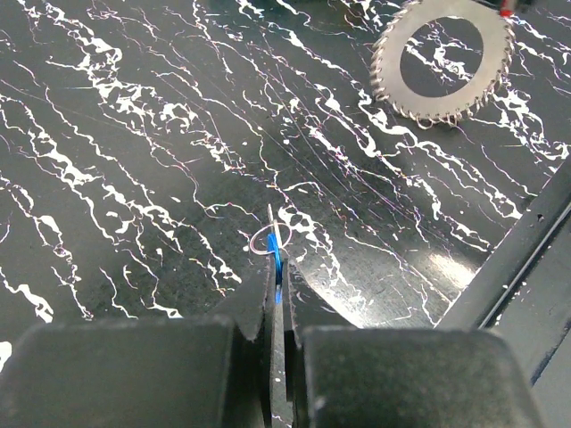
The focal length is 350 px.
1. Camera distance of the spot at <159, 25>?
45.5 cm
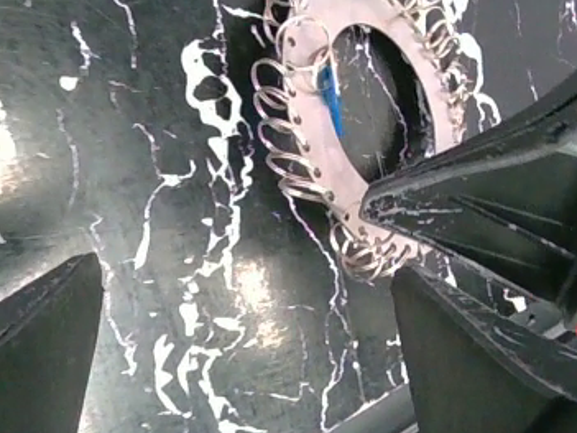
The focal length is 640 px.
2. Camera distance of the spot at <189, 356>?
28.2 cm
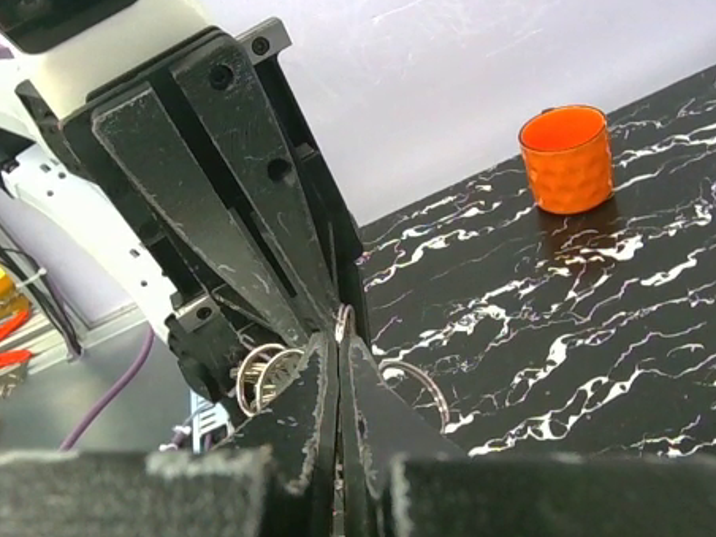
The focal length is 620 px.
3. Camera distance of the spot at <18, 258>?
76.0 cm
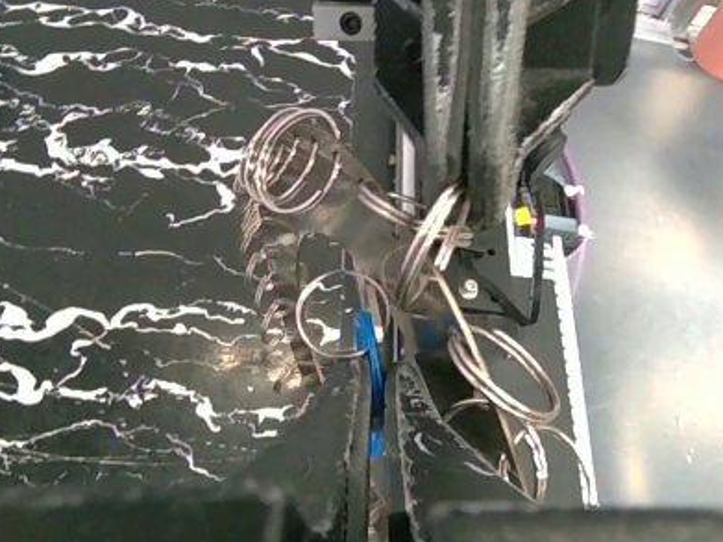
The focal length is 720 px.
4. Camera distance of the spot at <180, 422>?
42.7 cm
